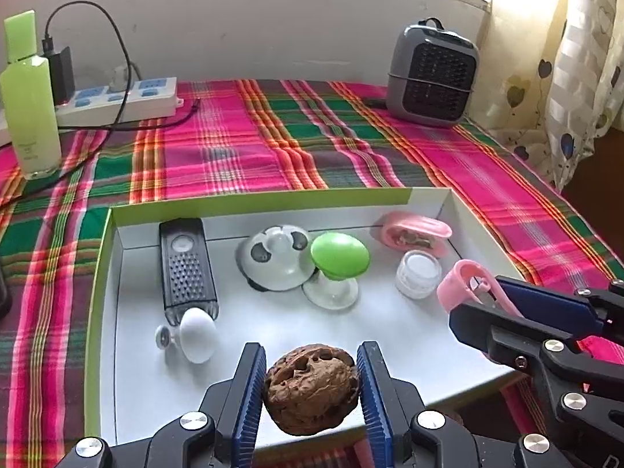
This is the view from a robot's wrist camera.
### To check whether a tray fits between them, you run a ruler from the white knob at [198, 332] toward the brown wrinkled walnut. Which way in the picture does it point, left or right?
right

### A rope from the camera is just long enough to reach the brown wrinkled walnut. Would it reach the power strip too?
no

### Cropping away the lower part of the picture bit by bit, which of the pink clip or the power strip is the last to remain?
the power strip

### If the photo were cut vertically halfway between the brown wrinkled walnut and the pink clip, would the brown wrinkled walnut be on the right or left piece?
left

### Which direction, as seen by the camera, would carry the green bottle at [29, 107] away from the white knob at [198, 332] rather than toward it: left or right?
left

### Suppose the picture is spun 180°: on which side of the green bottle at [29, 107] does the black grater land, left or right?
left

